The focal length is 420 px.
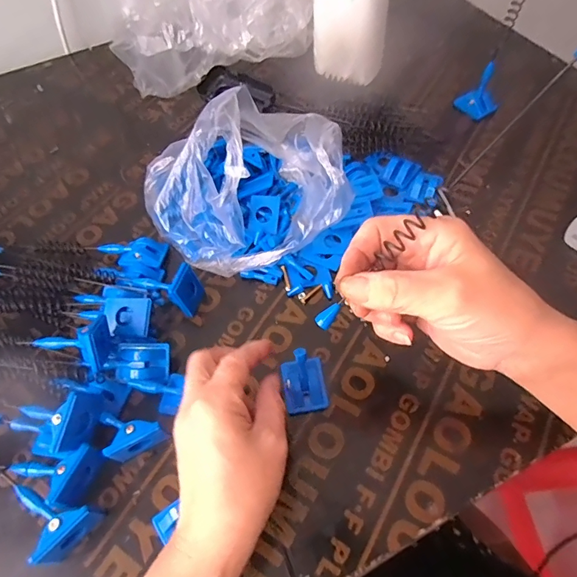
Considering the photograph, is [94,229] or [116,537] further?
[94,229]

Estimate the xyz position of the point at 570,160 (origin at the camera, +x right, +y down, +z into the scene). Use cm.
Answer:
(31.8, -14.5, 47.4)

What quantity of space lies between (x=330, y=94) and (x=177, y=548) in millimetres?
523

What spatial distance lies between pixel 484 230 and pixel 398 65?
0.306m

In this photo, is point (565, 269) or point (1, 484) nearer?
point (1, 484)

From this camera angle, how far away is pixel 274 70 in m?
0.618

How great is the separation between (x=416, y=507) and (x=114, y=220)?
409mm

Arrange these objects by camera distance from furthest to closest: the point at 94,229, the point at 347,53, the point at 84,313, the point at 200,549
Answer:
the point at 347,53 → the point at 94,229 → the point at 84,313 → the point at 200,549

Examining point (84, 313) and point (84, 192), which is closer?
point (84, 313)

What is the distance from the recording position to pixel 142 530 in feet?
1.006

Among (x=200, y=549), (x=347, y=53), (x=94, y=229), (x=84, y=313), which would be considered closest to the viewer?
(x=200, y=549)

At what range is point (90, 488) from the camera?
312mm

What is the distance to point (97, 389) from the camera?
35.4 centimetres

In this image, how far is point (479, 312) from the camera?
216 millimetres

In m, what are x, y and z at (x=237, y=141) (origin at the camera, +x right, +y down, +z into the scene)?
(-0.044, -0.126, 0.360)

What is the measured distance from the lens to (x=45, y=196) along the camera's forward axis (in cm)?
50.1

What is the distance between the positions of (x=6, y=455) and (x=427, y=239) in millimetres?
367

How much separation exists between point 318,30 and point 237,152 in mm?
301

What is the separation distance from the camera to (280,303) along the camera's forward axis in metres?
0.401

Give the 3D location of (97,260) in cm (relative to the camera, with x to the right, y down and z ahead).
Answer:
(-20.2, -3.0, 44.5)

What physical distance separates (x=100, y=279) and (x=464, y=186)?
0.395m

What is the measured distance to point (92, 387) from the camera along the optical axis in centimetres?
35.4

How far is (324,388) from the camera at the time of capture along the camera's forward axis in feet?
1.147
